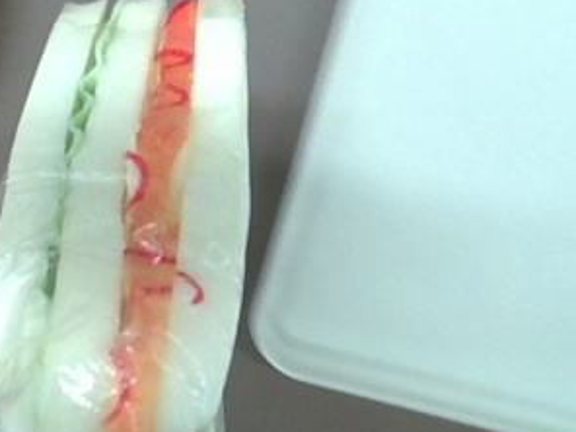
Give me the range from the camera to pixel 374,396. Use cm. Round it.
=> 44
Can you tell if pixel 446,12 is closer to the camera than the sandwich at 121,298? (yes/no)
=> No.
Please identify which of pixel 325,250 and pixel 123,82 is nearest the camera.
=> pixel 123,82
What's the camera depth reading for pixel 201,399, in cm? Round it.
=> 12
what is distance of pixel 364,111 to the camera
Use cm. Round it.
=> 39
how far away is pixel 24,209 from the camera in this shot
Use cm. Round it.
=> 14
